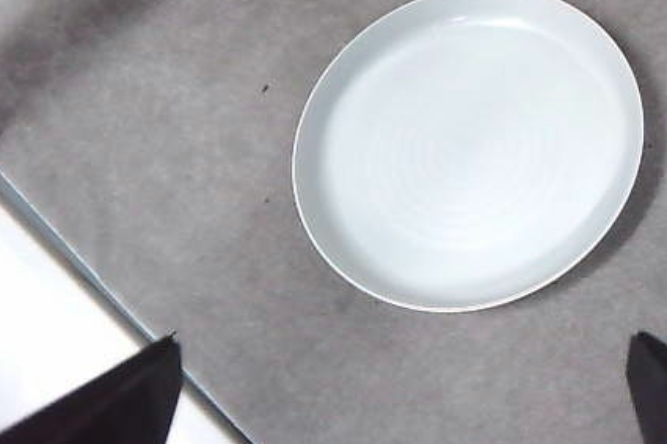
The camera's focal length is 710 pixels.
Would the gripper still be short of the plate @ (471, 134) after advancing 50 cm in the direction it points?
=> no
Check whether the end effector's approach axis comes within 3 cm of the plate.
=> no
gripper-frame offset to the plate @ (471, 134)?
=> 3.6 cm right, 3.9 cm down, 26.2 cm forward
